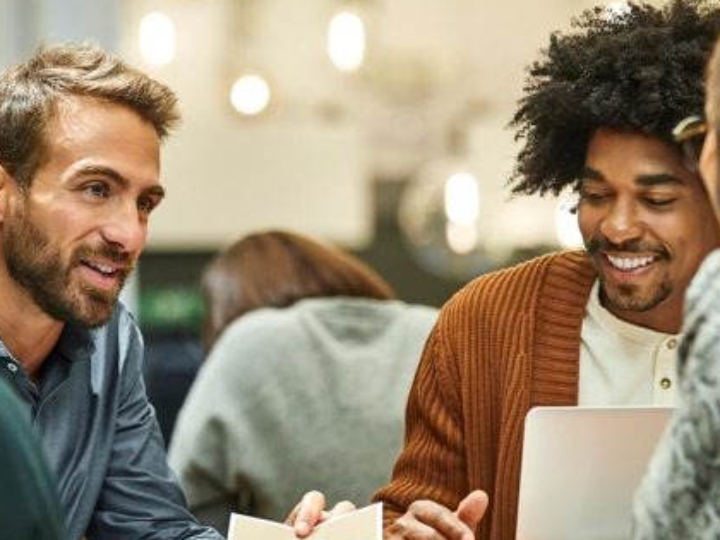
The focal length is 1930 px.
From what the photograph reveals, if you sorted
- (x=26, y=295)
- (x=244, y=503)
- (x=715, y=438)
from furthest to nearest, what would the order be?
(x=244, y=503) → (x=26, y=295) → (x=715, y=438)

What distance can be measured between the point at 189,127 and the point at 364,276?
396 centimetres

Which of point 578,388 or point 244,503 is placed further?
point 244,503

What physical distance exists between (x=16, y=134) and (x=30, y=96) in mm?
64

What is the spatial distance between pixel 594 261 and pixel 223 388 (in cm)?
151

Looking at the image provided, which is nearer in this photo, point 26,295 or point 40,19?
point 26,295

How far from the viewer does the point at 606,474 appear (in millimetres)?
2391

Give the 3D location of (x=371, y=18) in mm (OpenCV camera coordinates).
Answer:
(50, -1128, 8654)

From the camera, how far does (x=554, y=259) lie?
3.04 metres

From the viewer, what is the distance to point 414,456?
9.68 ft

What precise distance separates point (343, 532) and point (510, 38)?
20.6 feet

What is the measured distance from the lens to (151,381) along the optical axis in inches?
215

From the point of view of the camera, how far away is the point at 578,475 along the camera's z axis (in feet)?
7.83

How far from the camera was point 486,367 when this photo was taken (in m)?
2.93

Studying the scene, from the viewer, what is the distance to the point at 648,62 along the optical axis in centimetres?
298

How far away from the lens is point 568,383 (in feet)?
9.51

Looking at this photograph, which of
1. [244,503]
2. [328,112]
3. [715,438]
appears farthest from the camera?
[328,112]

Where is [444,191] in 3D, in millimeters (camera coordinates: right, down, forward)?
(341, -317, 7802)

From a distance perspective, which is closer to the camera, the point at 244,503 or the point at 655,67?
the point at 655,67

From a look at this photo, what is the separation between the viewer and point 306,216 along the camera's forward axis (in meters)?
8.39

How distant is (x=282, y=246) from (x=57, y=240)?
1746 millimetres

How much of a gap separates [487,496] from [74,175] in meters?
0.77

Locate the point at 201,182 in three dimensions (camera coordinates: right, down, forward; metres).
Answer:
(-0.68, -0.38, 8.32)
